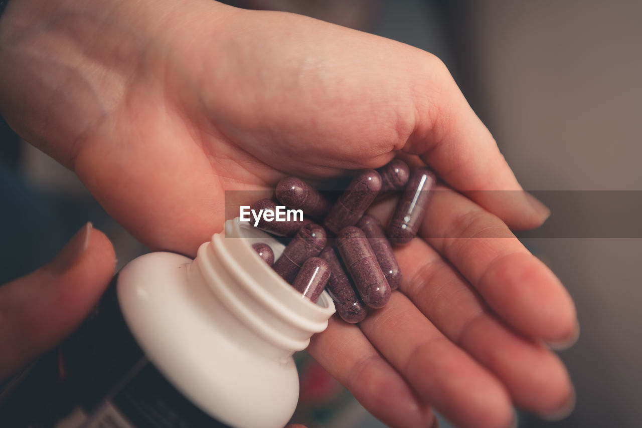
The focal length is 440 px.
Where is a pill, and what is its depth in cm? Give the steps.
Position in the image: (362, 266)
Opposite edges: (345, 228), (382, 306)
Size in the image = sqrt((382 - 345)**2 + (306 - 228)**2) = 86 px
Actual size ~ 2.3 cm
Depth = focal length * actual size / size in the image = 440 * 2.3 / 86 = 11.8 cm
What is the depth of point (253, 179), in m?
0.133
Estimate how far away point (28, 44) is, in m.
0.115
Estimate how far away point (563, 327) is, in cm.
8.9
